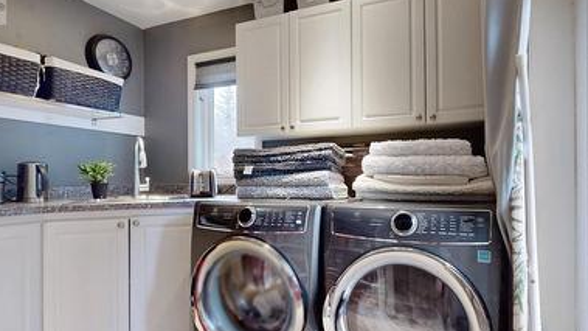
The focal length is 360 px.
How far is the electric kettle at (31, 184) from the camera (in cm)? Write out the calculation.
Edges: (32, 161), (32, 202)
Physical span ≈ 23.2 cm
Span in the image = 202 - 161 = 41 px
Distance from the camera = focal length · physical span / span in the image = 360 · 23.2 / 41 = 203.7 cm
